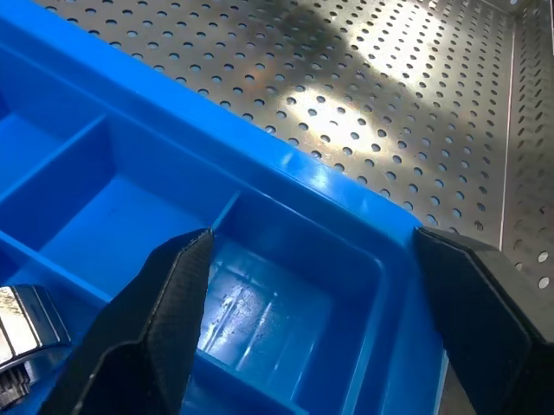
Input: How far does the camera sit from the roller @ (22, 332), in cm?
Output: 8.6 centimetres
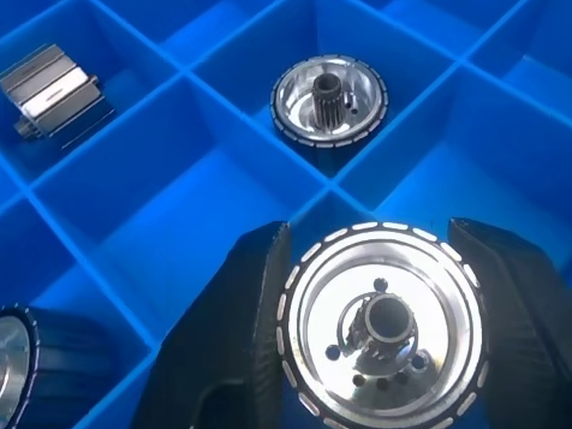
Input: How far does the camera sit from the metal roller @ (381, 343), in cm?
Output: 8.4 centimetres
